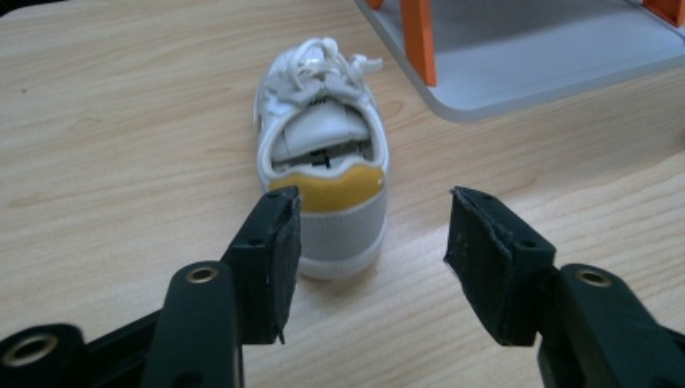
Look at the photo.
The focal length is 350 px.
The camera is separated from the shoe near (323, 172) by 13.9 centimetres.
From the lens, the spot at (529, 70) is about 27.1 centimetres away.
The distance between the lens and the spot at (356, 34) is 30.9 centimetres.
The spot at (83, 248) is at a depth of 19.5 centimetres.
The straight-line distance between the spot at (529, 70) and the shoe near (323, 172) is 21.9 centimetres.
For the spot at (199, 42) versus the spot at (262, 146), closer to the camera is the spot at (262, 146).
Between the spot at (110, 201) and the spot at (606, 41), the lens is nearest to the spot at (110, 201).
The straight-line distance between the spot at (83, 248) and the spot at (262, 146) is 12.3 centimetres.
